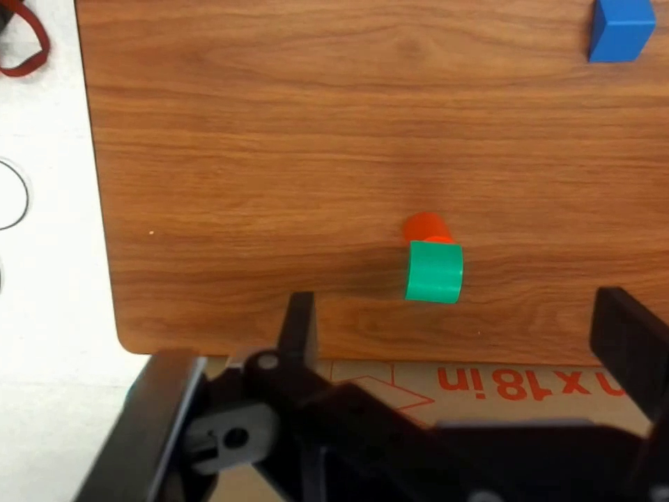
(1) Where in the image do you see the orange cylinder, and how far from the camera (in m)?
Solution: (426,228), 0.321m
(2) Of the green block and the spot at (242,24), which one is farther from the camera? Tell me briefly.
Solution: The spot at (242,24) is further away.
